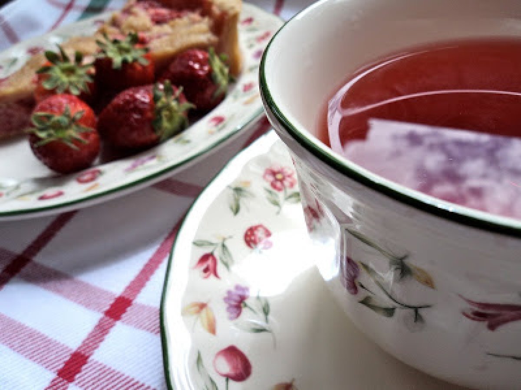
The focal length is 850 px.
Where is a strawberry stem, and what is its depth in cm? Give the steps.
Location: (58, 128)
Edge pixels: (29, 129), (90, 129)
Apparent size = 90 - 29 = 61 px
Actual size ≈ 2.6 cm
Distance = focal length * actual size / apparent size = 850 * 2.6 / 61 = 36.2 cm
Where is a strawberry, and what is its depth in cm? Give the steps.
Location: (143, 116)
Edge pixels: (99, 130), (188, 103)
Apparent size = sqrt((188 - 99)^2 + (130 - 103)^2) = 93 px
Actual size ≈ 4.1 cm
Distance = focal length * actual size / apparent size = 850 * 4.1 / 93 = 37.5 cm
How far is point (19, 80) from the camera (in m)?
0.430
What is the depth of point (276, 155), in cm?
28.6
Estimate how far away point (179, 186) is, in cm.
33.4
